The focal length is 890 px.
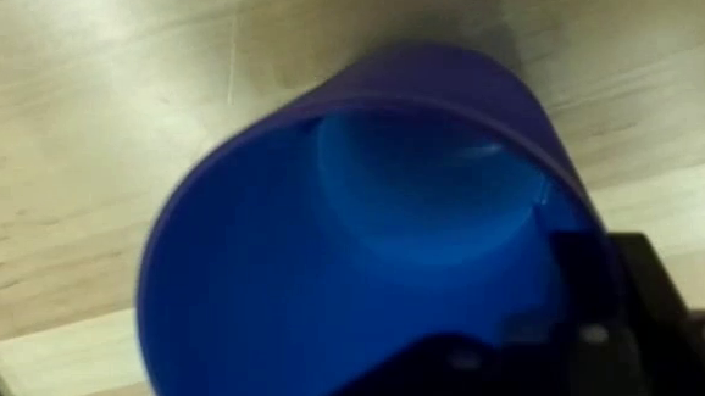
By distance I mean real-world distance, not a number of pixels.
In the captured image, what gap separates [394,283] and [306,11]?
7.5cm

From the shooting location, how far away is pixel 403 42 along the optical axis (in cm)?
23.5

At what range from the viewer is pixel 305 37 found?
0.239 m

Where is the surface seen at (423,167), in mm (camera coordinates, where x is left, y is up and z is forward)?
(-19, 8, 240)

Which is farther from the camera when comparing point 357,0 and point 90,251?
point 90,251

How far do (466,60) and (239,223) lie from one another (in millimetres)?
66

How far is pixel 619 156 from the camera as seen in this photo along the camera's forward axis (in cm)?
24.0

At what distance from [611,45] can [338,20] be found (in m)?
0.072

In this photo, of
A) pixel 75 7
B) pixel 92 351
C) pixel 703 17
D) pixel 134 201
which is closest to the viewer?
pixel 703 17

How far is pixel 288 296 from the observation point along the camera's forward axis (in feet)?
0.655

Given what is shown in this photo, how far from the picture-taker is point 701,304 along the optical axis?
0.839 feet

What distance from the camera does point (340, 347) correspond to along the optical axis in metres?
0.199

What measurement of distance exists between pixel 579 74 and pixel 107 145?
13.3cm

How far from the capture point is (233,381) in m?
0.173

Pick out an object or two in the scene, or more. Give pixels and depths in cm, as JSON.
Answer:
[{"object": "blue cup", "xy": [347, 269], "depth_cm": 22.1}]

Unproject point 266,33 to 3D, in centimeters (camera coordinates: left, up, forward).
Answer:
(2.2, 4.4, 24.1)

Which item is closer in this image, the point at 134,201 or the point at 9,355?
the point at 134,201

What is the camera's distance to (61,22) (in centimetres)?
24.8
